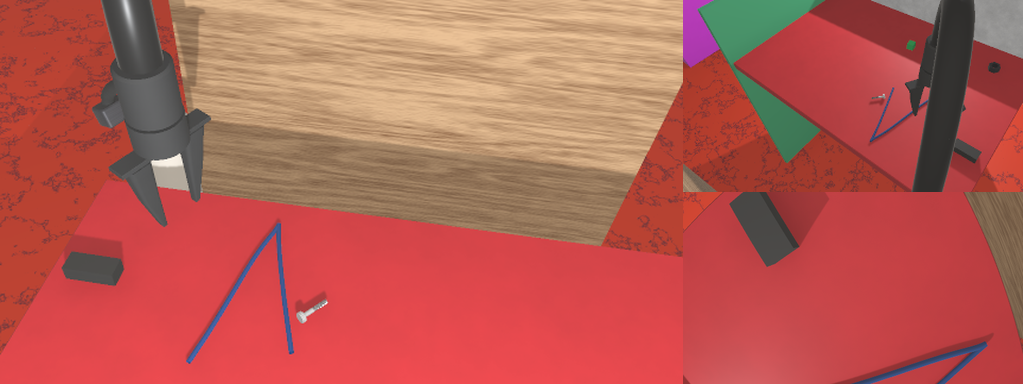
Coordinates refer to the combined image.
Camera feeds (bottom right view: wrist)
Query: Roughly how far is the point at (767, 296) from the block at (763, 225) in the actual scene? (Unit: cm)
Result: 7.0
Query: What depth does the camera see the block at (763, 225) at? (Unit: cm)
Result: 18.3
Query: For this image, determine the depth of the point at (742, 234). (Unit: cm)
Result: 20.5
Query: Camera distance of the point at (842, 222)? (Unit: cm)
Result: 20.3
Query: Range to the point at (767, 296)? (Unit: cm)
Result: 21.8
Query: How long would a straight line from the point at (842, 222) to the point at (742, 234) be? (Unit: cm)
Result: 9.5
